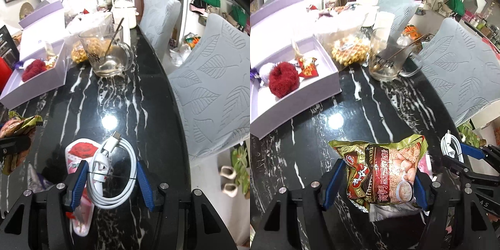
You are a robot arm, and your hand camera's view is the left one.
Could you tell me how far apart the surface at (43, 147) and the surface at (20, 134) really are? I'd say 10.5 centimetres.
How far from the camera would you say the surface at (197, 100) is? The depth is 36.8 centimetres.
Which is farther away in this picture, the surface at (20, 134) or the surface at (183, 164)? The surface at (183, 164) is more distant.
